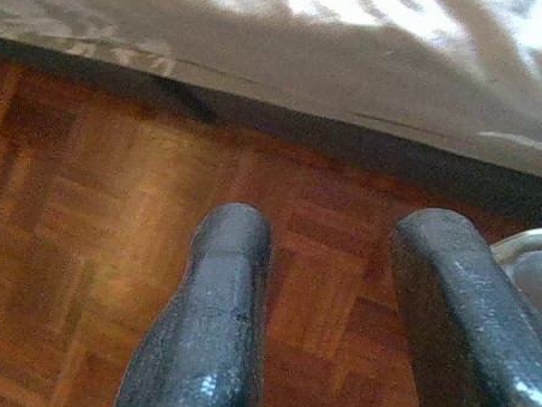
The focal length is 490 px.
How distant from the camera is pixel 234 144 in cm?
76.3

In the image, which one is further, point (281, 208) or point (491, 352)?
point (281, 208)

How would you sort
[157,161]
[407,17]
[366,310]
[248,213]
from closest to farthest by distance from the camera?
[248,213], [407,17], [366,310], [157,161]

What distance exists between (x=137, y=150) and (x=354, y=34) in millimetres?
594

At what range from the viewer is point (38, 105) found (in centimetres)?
88.9

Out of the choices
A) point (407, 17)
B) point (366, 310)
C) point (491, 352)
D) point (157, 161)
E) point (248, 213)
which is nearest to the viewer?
point (491, 352)

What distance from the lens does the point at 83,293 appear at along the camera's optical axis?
0.832m

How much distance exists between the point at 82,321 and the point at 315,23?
0.706m

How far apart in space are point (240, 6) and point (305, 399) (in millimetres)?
590

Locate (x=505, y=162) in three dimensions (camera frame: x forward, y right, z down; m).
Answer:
(0.333, 0.168, -0.029)

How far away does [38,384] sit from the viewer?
0.849 metres

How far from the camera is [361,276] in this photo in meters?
0.703

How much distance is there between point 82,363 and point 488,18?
808mm

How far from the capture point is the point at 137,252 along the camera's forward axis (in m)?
0.808

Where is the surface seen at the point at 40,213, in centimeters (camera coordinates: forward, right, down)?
(86.9, -40.6, 1.7)

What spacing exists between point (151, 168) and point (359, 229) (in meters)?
0.358

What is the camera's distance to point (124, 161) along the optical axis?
2.717ft

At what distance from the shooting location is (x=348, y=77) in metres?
0.335

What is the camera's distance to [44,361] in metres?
0.848

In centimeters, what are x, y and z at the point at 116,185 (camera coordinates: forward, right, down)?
(82.9, -25.9, -3.0)

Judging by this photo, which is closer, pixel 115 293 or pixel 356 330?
pixel 356 330

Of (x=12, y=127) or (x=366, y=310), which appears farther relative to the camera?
(x=12, y=127)

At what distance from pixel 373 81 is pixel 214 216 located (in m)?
0.256
